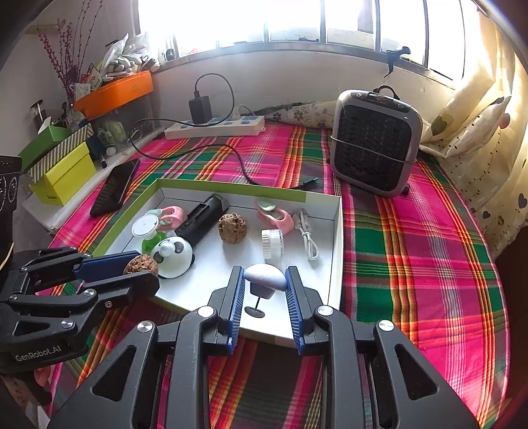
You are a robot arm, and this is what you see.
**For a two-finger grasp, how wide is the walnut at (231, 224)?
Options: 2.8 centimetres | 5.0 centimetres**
2.8 centimetres

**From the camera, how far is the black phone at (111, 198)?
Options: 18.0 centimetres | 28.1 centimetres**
28.1 centimetres

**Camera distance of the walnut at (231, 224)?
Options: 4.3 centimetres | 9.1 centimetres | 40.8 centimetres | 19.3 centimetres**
19.3 centimetres

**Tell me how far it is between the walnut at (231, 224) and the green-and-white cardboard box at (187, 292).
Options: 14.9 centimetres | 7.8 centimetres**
7.8 centimetres

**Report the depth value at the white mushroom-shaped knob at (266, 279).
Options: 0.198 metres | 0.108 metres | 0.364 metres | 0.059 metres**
0.108 metres

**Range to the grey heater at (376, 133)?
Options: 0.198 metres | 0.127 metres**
0.198 metres

